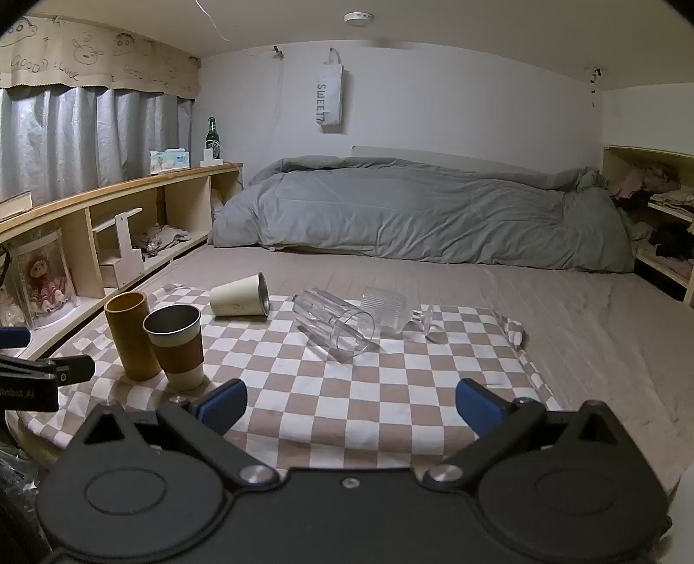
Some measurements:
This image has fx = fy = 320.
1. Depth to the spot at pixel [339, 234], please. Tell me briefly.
Looking through the camera, the spot at pixel [339, 234] is about 1197mm away.
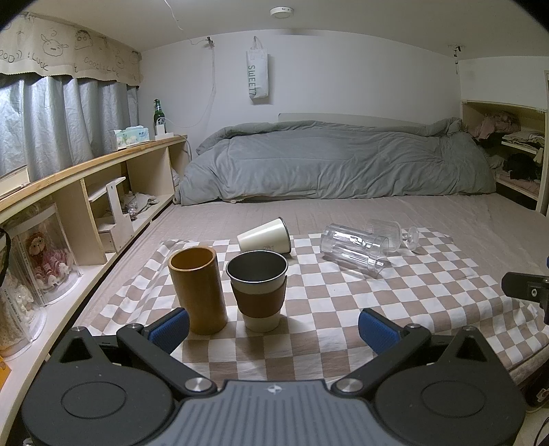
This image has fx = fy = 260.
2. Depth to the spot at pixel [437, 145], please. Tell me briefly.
Looking through the camera, the spot at pixel [437, 145] is about 1331mm away.
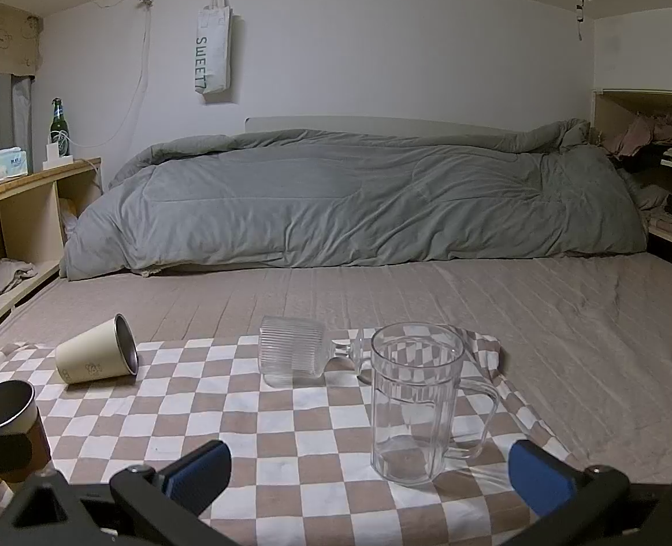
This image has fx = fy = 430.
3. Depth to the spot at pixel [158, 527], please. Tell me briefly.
Looking through the camera, the spot at pixel [158, 527] is about 61mm away.
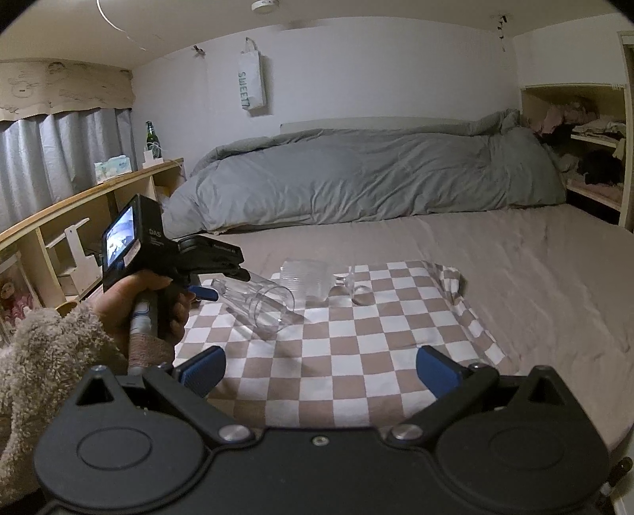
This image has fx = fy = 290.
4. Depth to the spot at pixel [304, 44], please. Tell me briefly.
Looking through the camera, the spot at pixel [304, 44] is about 1165mm away.
